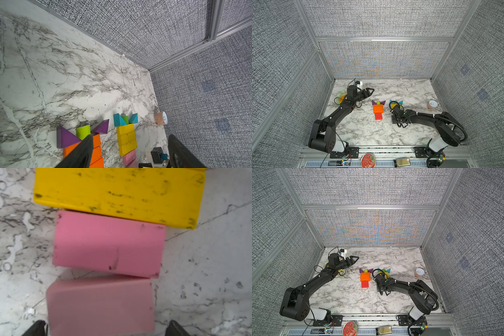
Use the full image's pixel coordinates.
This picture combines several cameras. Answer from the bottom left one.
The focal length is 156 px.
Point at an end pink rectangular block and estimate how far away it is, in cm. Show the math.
Location: (100, 307)
Edge pixels: (47, 312), (152, 301)
Span in pixels = √((152 − 47)² + (312 − 301)²) = 106 px
Real span ≈ 5.6 cm
Distance = focal length × real span ÷ span in pixels = 156 × 5.6 ÷ 106 = 8.2 cm
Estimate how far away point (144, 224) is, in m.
0.085
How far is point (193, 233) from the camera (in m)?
0.100
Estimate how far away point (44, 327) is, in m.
0.096
